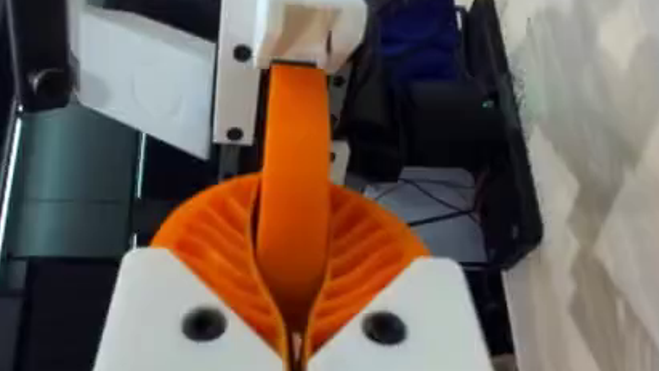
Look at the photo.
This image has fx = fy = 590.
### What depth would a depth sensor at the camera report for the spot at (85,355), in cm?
201.9 cm

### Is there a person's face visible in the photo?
No, there is no face in view.

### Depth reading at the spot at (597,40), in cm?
31.5 cm

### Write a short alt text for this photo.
A close view of an orange and white gripper, with dark equipment behind it and a pale patterned surface on the right.

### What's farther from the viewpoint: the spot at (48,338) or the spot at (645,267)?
the spot at (48,338)

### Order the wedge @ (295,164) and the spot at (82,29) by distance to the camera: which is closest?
the wedge @ (295,164)

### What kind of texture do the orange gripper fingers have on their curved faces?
They have a row of raised ridges with grooves between them.

